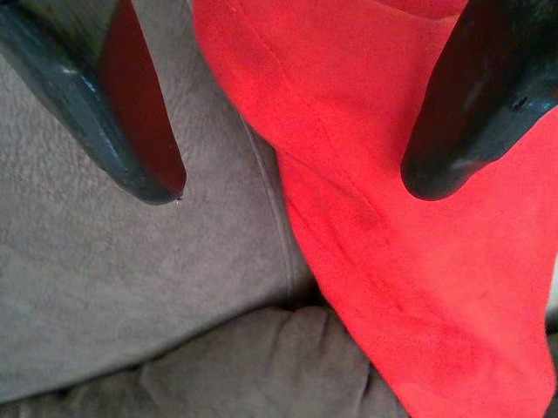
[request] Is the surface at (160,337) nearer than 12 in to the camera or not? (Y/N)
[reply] Y.
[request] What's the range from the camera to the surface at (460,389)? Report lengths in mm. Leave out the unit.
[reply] 180
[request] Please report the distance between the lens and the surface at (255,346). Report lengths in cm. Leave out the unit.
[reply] 21.8
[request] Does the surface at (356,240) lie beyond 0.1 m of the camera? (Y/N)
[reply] Y.
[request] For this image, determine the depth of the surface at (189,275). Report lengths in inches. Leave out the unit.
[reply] 8.7
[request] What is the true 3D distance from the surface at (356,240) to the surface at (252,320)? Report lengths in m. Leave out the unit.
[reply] 0.122
